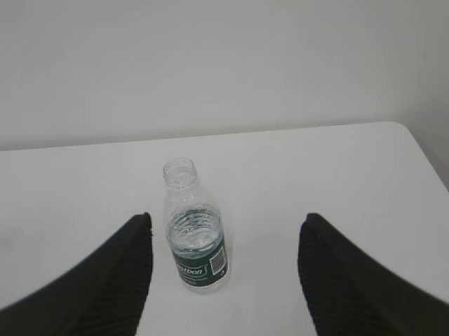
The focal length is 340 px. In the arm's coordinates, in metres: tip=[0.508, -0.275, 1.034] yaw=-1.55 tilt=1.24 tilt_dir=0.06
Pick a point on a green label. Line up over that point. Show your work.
Green label: at (200, 272)
Where the gripper would land: below the picture
Gap right in the picture ≈ -0.048 m
Gap up in the picture ≈ 0.106 m
Picture right, in the arm's axes = (cos(yaw), sin(yaw)) = (cos(-1.55), sin(-1.55)) = (0.021, -1.000)
Picture up, in the arm's axes = (-sin(yaw), cos(yaw)) = (1.000, 0.021)
Move = gap right × picture right + gap up × picture up = -0.048 × (0.021, -1.000) + 0.106 × (1.000, 0.021) = (0.105, 0.050) m
Target = tip + move = (0.508, -0.275) + (0.105, 0.050) = (0.613, -0.225) m
Length of the move = √(0.105² + 0.050²) = 0.116 m
Lined up before the move (within 0.02 m)? 0.116 ≥ 0.02, so no
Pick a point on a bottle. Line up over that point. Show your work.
Bottle: at (192, 217)
Where the gripper would land: below the picture
Gap right in the picture ≈ -0.048 m
Gap up in the picture ≈ 0.135 m
Picture right, in the arm's axes = (cos(yaw), sin(yaw)) = (cos(-1.55), sin(-1.55)) = (0.021, -1.000)
Picture up, in the arm's axes = (-sin(yaw), cos(yaw)) = (1.000, 0.021)
Move = gap right × picture right + gap up × picture up = -0.048 × (0.021, -1.000) + 0.135 × (1.000, 0.021) = (0.134, 0.051) m
Target = tip + move = (0.508, -0.275) + (0.134, 0.051) = (0.642, -0.224) m
Length of the move = √(0.134² + 0.051²) = 0.143 m
Lined up before the move (within 0.02 m)? 0.143 ≥ 0.02, so no
